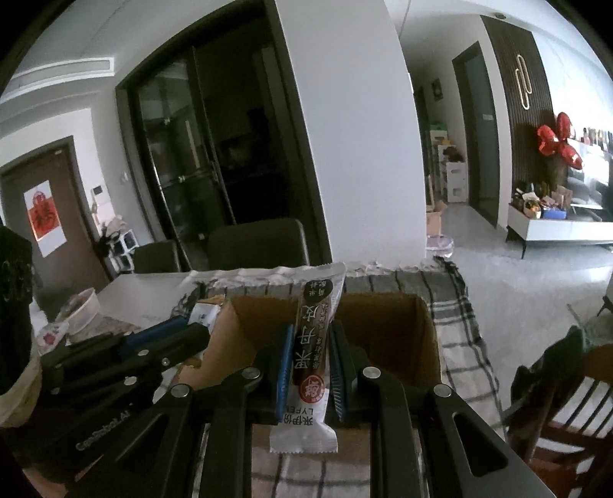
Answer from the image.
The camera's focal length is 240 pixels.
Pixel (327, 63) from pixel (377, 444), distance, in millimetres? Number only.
1380
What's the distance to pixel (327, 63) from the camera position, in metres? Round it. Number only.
0.90
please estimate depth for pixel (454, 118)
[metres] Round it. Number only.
2.47
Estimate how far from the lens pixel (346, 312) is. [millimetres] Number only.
254
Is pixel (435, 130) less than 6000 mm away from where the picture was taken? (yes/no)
Yes
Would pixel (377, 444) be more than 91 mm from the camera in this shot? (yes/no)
No
